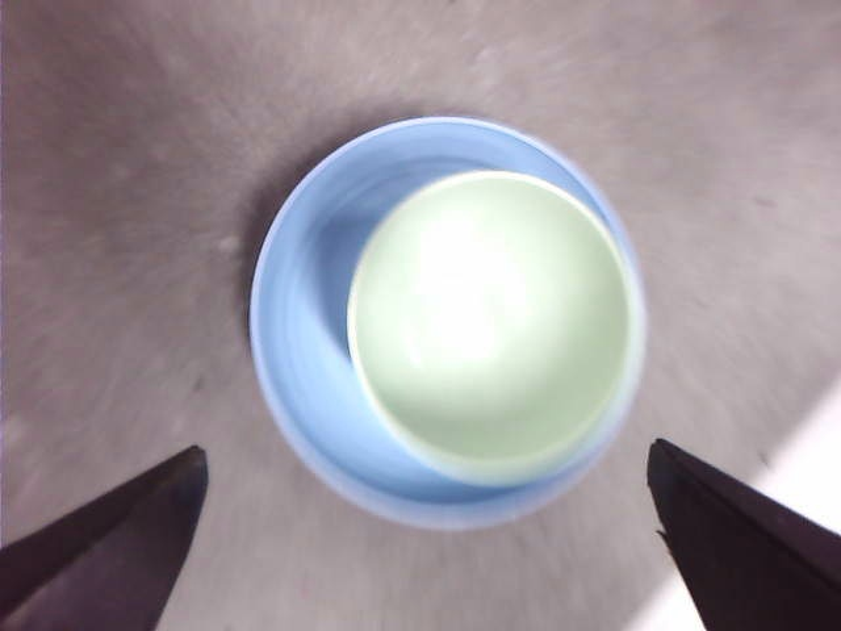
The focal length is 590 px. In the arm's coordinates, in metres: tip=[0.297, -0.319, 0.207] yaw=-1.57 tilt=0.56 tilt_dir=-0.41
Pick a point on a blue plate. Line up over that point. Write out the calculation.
Blue plate: pixel (325, 417)
Going straight down, the gripper lands at: (349, 428)
Gap right in the image: about -0.012 m
Gap up in the image: about 0.006 m
Image right, in the arm's axes = (cos(yaw), sin(yaw)) = (cos(-1.57), sin(-1.57)) = (0.001, -1.000)
Image up, in the arm's axes = (-sin(yaw), cos(yaw)) = (1.000, 0.001)
Move = gap right * image right + gap up * image up = -0.012 * (0.001, -1.000) + 0.006 * (1.000, 0.001) = (0.006, 0.012) m
Target = tip + move = (0.297, -0.319) + (0.006, 0.012) = (0.303, -0.307) m
Length of the move = sqrt(0.006^2 + 0.012^2) = 0.013 m
Lined up already (within 0.02 m)? 0.013 < 0.02, so yes
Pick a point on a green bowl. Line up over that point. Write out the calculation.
Green bowl: pixel (492, 321)
Going straight down, the gripper lands at: (349, 428)
Gap right in the image: about 0.076 m
Gap up in the image: about 0.056 m
Image right, in the arm's axes = (cos(yaw), sin(yaw)) = (cos(-1.57), sin(-1.57)) = (0.001, -1.000)
Image up, in the arm's axes = (-sin(yaw), cos(yaw)) = (1.000, 0.001)
Move = gap right * image right + gap up * image up = 0.076 * (0.001, -1.000) + 0.056 * (1.000, 0.001) = (0.056, -0.076) m
Target = tip + move = (0.297, -0.319) + (0.056, -0.076) = (0.353, -0.395) m
Length of the move = sqrt(0.056^2 + (-0.076)^2) = 0.094 m
Lined up already (within 0.02 m)? 0.094 >= 0.02, so no
